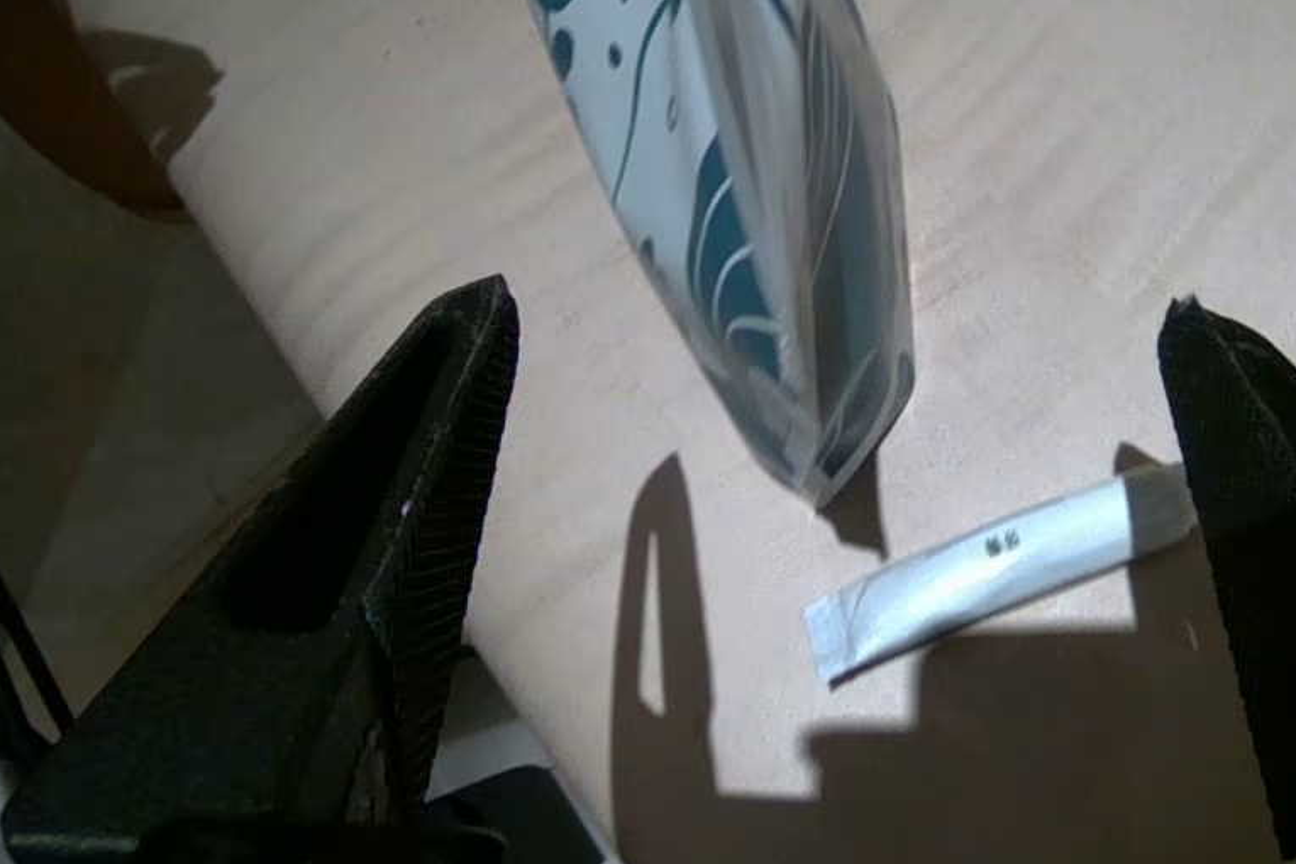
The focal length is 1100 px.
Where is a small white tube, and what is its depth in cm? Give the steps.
Location: (1110, 524)
Edges: (982, 527), (1014, 605)
Span in the image = sqrt((1014 - 982)^2 + (605 - 527)^2) = 84 px
Real span ≈ 1.3 cm
Distance from the camera = focal length * real span / span in the image = 1100 * 1.3 / 84 = 17.0 cm
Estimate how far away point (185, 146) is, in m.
0.255
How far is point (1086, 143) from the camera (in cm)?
20.2
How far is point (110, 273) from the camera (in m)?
1.178
